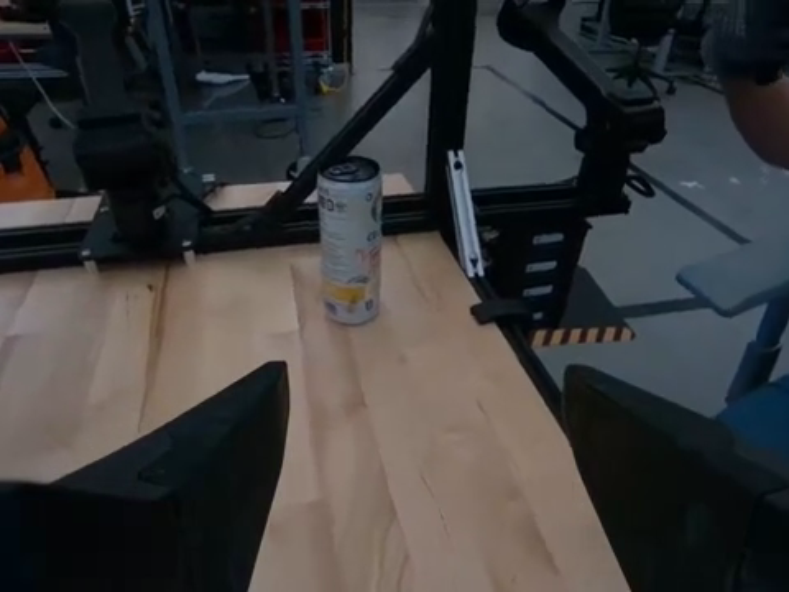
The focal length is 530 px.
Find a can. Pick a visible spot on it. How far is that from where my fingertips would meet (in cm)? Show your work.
Where the fingertips would meet: at (441, 394), depth ≈ 11.0 cm
Can: at (349, 180), depth ≈ 45.2 cm
Forward = object depth - fingertip depth = 45.2 - 11.0 = 34.2 cm
Right of the fingertips ≈ -4.6 cm
Down from the fingertips ≈ -12.2 cm
Straight-line distance = √(forward² + right² + down²) = √(34.2² + (-4.6)² + (-12.2)²) = 36.6 cm
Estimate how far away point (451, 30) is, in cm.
54.6
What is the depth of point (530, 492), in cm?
39.1
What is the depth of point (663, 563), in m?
0.077
